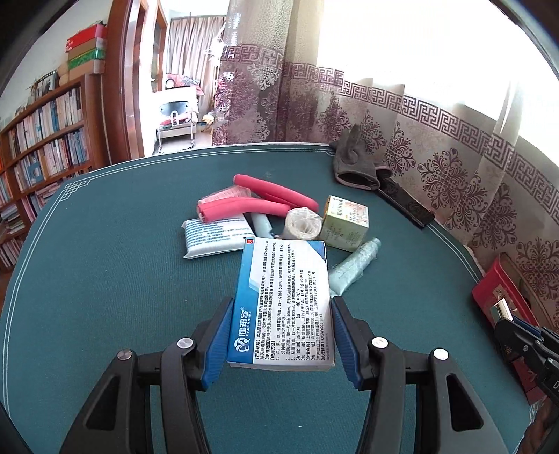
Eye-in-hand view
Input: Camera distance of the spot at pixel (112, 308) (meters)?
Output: 0.158 meters.
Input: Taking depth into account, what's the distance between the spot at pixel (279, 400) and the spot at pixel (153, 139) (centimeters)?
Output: 337.7 centimeters.
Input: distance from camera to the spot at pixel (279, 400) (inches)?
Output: 5.2 inches.
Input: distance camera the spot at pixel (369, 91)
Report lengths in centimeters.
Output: 44.0 centimeters.
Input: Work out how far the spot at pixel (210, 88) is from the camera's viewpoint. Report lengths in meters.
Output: 3.250 meters.
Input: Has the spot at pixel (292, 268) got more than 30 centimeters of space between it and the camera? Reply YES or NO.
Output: NO.
